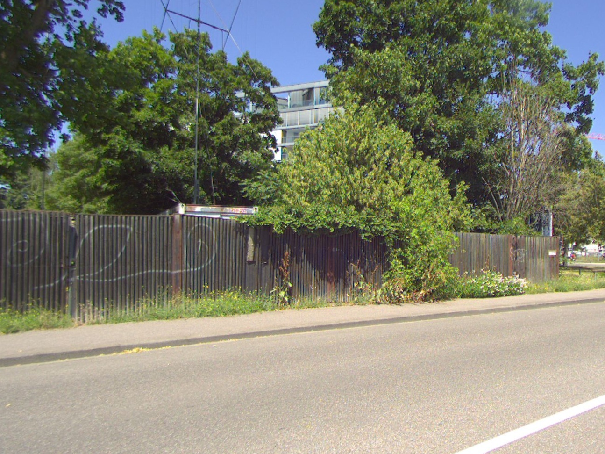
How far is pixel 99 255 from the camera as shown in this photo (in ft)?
30.5

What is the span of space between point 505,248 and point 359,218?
22.9 feet

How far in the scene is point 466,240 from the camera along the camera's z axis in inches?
593

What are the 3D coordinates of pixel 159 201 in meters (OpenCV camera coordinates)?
(-9.31, -1.58, 31.33)

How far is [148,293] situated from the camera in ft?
31.9

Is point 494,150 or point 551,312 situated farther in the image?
point 494,150

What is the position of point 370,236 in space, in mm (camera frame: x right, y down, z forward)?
(1947, 258, 12945)

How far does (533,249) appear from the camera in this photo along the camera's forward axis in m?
17.1

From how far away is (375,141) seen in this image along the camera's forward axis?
15.5 m

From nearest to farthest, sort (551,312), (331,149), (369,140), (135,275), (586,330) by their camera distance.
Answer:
(586,330)
(135,275)
(551,312)
(369,140)
(331,149)

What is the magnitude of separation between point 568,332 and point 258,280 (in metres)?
6.69

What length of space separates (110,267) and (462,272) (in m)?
9.75

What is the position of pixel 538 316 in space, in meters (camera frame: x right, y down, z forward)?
(5.42, 1.97, 10.03)

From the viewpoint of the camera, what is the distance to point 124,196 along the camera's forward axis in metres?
30.3

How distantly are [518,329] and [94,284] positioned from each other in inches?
321

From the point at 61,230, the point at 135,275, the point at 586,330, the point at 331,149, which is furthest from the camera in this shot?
the point at 331,149

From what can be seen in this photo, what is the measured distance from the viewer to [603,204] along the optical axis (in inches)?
1258

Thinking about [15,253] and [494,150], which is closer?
[15,253]

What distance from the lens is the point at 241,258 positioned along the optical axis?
10.8 metres

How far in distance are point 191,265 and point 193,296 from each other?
66 centimetres

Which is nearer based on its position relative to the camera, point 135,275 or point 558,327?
point 558,327

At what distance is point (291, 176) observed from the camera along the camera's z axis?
15.9 meters

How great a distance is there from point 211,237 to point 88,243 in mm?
2412
